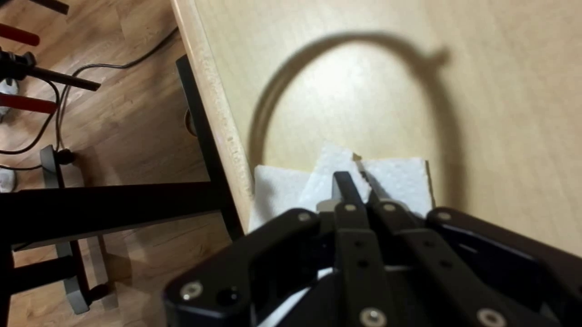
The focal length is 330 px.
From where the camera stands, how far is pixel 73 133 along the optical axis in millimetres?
1381

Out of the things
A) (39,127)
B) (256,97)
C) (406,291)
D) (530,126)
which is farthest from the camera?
(39,127)

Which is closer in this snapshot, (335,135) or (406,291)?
(406,291)

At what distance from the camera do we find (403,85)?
6.77 inches

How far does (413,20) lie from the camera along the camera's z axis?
6.75 inches

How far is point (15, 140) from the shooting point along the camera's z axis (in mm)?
1545

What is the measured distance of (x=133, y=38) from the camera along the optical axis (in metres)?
1.264

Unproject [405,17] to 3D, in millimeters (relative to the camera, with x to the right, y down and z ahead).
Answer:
(58, -76, 173)

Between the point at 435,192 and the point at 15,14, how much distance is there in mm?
2049

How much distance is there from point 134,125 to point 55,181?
426 mm

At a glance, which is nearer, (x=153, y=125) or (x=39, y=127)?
(x=153, y=125)

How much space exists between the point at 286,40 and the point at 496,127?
0.400 ft

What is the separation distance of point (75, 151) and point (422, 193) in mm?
1546

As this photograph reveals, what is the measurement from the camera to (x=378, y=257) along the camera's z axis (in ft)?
0.303

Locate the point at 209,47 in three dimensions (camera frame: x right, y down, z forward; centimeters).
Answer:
(-5.6, -7.8, 22.1)

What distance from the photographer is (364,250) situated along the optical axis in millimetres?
95

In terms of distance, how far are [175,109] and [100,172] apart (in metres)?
0.436

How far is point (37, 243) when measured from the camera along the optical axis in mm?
494

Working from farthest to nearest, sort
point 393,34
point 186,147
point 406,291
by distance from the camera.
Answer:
1. point 186,147
2. point 393,34
3. point 406,291

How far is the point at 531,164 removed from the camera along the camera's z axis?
0.492 feet

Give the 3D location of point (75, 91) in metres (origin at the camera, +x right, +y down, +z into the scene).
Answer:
(-0.902, -0.300, 1.383)

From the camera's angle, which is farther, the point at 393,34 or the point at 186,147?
the point at 186,147

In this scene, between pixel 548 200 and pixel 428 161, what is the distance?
0.171ft
